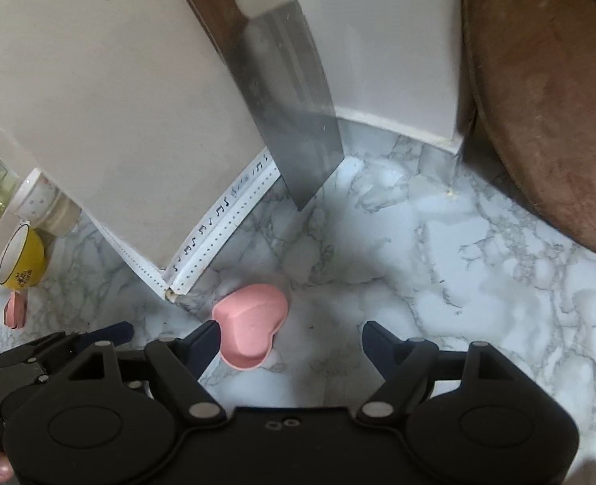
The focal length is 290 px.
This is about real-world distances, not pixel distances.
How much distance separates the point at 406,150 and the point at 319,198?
0.11 m

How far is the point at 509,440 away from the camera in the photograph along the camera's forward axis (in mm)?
37

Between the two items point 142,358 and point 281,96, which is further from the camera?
point 281,96

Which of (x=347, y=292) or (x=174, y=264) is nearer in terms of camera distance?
(x=174, y=264)

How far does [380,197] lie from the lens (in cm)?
30.0

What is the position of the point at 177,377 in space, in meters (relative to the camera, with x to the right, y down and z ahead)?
(-0.032, 0.035, 0.067)

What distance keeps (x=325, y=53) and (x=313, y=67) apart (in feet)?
0.08

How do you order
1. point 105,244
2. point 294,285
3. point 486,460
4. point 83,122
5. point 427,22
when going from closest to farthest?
point 486,460 → point 83,122 → point 427,22 → point 294,285 → point 105,244

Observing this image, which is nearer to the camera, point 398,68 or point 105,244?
point 398,68

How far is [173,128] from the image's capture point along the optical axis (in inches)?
7.15

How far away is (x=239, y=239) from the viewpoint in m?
0.27

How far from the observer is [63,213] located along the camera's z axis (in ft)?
1.36

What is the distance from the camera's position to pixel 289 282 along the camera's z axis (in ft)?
0.91

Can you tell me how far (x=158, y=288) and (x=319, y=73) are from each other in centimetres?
24.7

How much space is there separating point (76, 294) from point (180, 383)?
422mm

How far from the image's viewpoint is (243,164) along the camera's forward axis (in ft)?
0.84

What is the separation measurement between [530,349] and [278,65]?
0.32 meters

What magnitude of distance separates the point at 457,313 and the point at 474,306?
0.02 m

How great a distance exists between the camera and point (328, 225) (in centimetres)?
29.8

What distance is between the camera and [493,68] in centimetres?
14.3

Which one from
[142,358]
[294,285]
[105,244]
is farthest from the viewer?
[105,244]

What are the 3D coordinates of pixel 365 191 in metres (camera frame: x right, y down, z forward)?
(0.072, -0.054, 0.308)

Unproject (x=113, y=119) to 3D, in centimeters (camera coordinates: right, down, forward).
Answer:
(-11.1, -7.6, 14.2)
